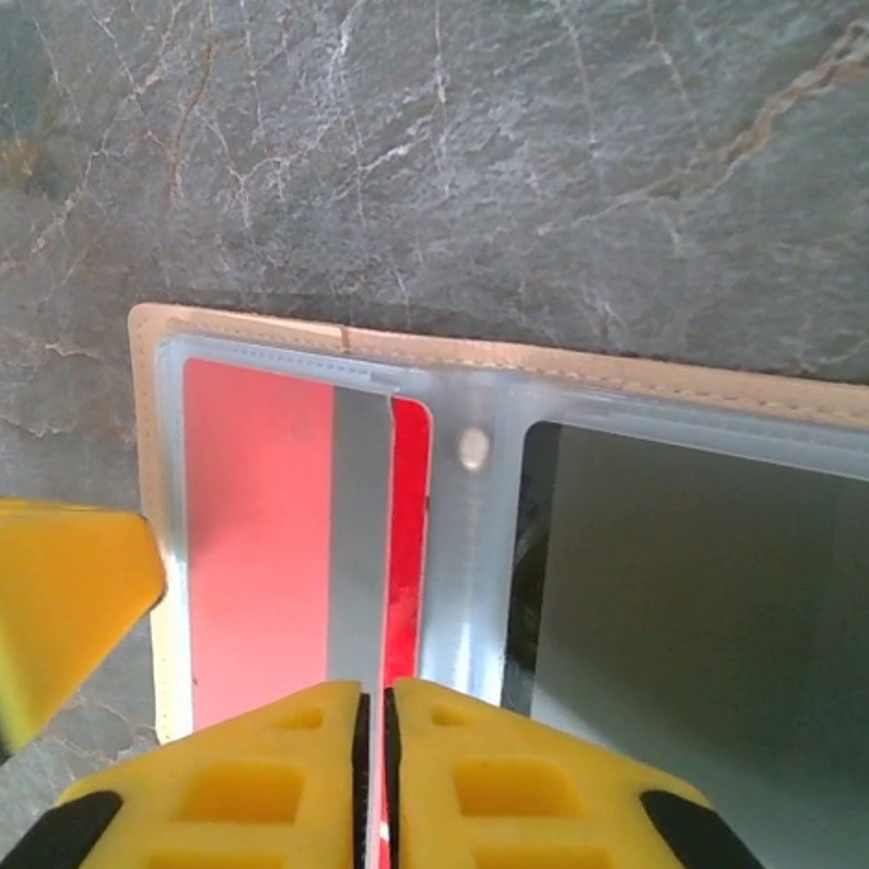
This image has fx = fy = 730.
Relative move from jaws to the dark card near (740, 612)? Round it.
0.04 metres to the right / 0.02 metres up / 0.00 metres back
